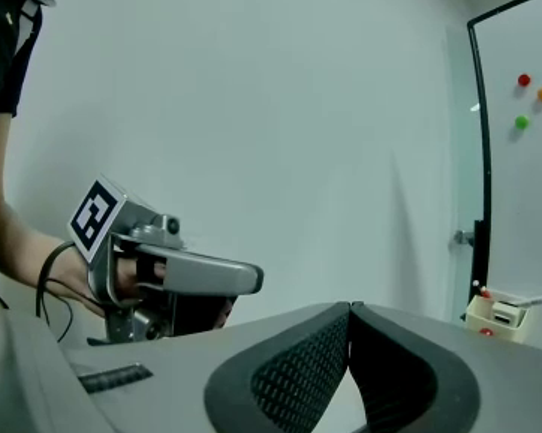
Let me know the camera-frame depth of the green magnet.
25.0 centimeters

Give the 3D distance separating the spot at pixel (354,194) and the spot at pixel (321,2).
80.3 centimeters

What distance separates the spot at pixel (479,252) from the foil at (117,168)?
I don't see the foil anywhere in the frame.

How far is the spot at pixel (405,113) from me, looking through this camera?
81.3 centimeters

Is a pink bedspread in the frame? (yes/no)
no

